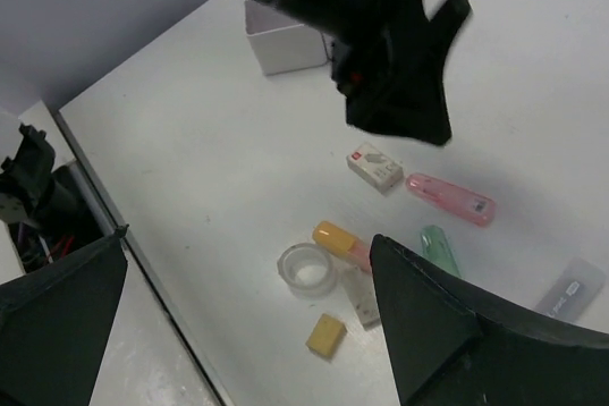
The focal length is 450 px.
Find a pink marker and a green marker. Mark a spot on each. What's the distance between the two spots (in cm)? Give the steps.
Pink marker: at (474, 208), depth ≈ 40.6 cm
Green marker: at (437, 251), depth ≈ 39.8 cm
Gap in the image plane ≈ 5.4 cm
Depth gap = 40.6 - 39.8 = 0.8 cm
Straight-line distance = √(gap in the image plane² + depth gap²) = √(5.4² + 0.8²) = 5.5 cm
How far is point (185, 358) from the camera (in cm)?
42.6
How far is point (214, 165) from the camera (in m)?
0.558
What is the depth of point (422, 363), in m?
0.100
